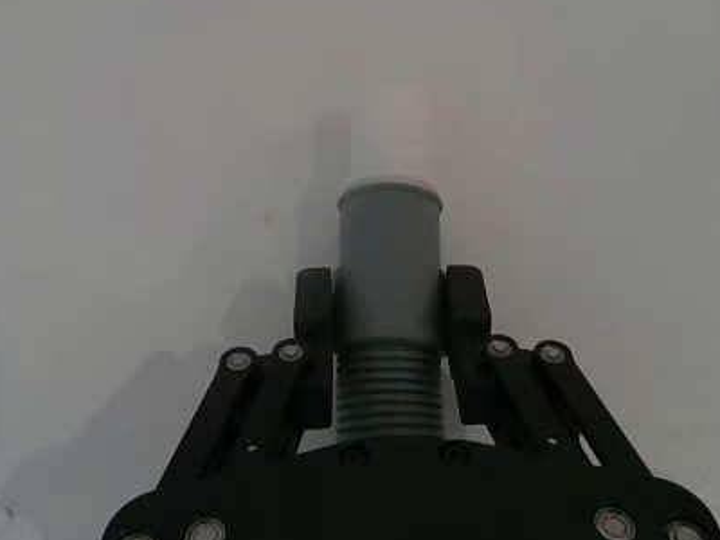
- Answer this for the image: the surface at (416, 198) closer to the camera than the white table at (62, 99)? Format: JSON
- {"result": true}
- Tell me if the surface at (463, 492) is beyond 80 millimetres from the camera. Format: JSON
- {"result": true}
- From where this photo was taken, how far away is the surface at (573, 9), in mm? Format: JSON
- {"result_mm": 241}
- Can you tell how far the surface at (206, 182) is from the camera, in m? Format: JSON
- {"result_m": 0.223}
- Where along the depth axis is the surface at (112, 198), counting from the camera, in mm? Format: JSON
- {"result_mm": 222}
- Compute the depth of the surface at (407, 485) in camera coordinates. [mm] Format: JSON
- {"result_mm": 114}
